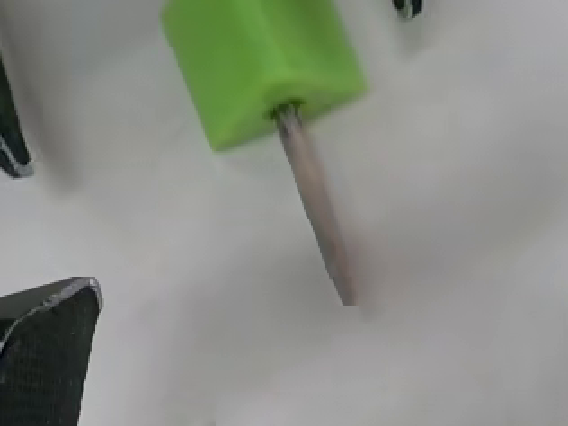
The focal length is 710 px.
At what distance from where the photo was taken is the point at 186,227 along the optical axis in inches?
5.37

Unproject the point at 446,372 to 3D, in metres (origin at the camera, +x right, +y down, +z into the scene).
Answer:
(0.029, 0.028, 0.124)

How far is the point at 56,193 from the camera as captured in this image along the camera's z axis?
0.140 metres

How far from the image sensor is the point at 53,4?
5.78 inches

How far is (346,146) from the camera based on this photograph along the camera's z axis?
13.5 cm

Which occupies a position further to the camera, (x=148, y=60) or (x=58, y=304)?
(x=148, y=60)

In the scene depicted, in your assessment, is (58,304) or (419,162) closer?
(58,304)

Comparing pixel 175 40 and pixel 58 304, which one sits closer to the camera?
pixel 58 304

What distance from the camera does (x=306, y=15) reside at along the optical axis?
12.6 cm

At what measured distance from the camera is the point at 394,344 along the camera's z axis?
0.417 ft

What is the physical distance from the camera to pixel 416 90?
0.443 ft

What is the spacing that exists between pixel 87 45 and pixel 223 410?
0.078m

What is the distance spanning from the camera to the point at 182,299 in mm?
133

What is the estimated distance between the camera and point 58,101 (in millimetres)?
144

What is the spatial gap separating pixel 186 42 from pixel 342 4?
0.032 metres

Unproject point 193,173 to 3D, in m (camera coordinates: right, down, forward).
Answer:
(-0.018, -0.008, 0.138)

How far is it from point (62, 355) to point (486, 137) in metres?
0.086

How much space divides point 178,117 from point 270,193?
2.4 cm

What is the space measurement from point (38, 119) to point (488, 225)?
0.091m

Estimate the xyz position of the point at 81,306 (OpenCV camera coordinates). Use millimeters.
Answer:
(-29, 13, 100)
